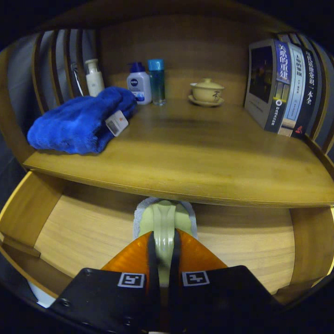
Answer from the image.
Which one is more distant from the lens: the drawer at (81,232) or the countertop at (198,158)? The drawer
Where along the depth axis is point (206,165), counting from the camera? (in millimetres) 175 millimetres
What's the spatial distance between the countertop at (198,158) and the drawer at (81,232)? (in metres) 0.248 metres
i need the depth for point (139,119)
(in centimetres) 29.4 centimetres
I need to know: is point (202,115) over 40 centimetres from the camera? No
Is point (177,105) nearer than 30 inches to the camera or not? Yes
